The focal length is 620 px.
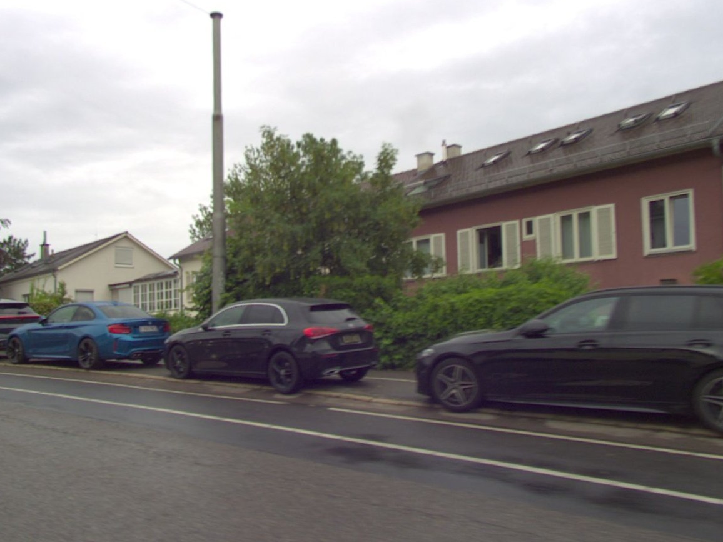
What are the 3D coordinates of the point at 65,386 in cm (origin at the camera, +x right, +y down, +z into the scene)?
(-553, 209, 1116)

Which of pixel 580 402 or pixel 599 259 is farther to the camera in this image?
pixel 599 259

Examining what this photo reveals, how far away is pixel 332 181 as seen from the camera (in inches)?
547

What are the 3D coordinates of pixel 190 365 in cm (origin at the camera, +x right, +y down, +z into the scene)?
(-303, 162, 1076)

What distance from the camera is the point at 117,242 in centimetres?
3989

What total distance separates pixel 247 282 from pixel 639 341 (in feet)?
33.4

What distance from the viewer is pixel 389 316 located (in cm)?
1268

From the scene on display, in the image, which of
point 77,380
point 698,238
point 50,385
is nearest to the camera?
point 50,385

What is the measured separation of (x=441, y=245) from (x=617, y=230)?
5894mm

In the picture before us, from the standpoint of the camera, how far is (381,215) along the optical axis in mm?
14815

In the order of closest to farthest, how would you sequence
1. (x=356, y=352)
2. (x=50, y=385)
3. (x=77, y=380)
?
1. (x=356, y=352)
2. (x=50, y=385)
3. (x=77, y=380)

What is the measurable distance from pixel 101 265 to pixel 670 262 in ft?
110

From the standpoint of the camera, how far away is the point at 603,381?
266 inches

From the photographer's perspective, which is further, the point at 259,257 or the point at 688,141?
the point at 688,141

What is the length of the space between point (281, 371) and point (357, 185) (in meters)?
8.18

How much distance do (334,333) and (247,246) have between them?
5.71 metres

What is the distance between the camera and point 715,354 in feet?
20.5

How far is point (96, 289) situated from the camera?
38.8 metres

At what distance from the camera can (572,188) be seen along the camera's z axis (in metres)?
18.2

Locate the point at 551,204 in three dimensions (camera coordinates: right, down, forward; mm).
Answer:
(5414, -1830, 18566)

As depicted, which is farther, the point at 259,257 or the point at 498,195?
the point at 498,195

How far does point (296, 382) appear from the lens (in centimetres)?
926

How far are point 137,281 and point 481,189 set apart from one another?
92.7 feet
